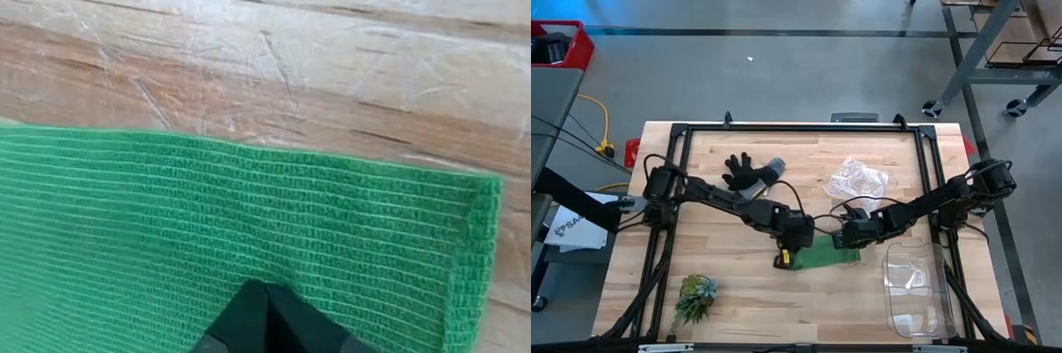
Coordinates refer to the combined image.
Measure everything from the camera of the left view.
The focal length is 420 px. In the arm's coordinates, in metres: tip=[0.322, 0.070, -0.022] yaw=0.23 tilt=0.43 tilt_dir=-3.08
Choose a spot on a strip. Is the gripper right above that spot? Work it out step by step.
Strip: at (194, 263)
Going straight down, the gripper lands at: (268, 299)
Offset right in the image ≈ -0.017 m
Offset up in the image ≈ 0.009 m
Image right, in the arm's axes = (cos(yaw), sin(yaw)) = (cos(0.23), sin(0.23)) = (0.974, 0.228)
Image up, in the arm's axes = (-sin(yaw), cos(yaw)) = (-0.228, 0.974)
Move = offset right · image right + offset up · image up = -0.017 · (0.974, 0.228) + 0.009 · (-0.228, 0.974) = (-0.019, 0.005) m
New position = tip + move = (0.322, 0.070) + (-0.019, 0.005) = (0.303, 0.075) m
Length of the move = √((-0.019)² + 0.005²) = 0.01965 m
Lined up (within 0.02 m)? 0.01965 < 0.02, so yes
